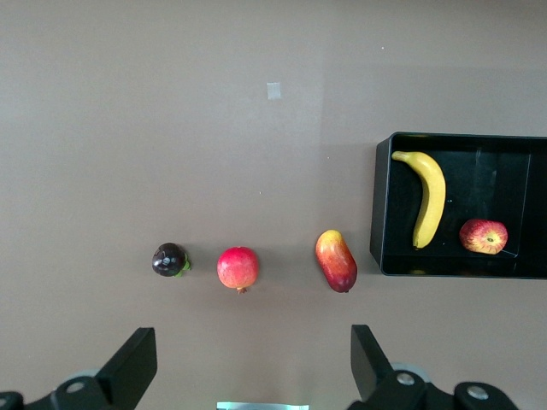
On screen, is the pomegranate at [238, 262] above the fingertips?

Yes

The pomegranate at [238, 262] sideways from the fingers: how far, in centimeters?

Left: 6 cm

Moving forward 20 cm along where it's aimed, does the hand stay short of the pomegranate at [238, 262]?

Yes

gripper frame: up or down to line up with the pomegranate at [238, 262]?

Down

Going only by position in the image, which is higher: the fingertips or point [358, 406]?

The fingertips

